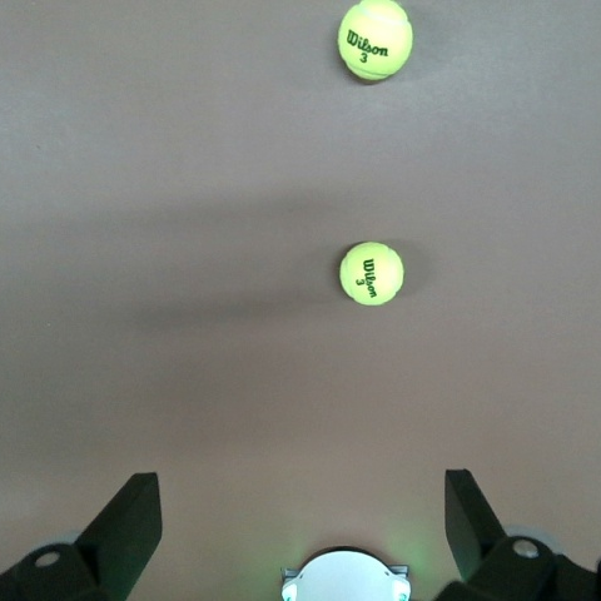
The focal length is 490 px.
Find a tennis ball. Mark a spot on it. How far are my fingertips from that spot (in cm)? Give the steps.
Where the fingertips would meet: at (303, 478), depth ≈ 16.4 cm
Tennis ball: at (374, 36), depth ≈ 43.3 cm
Forward = object depth - fingertip depth = 43.3 - 16.4 = 26.9 cm
Right of the fingertips ≈ 4.7 cm
Down from the fingertips ≈ -29.9 cm
Straight-line distance = √(forward² + right² + down²) = √(26.9² + 4.7² + (-29.9)²) = 40.5 cm
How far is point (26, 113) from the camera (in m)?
0.52
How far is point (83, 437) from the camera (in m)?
0.66
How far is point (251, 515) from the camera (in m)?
0.69
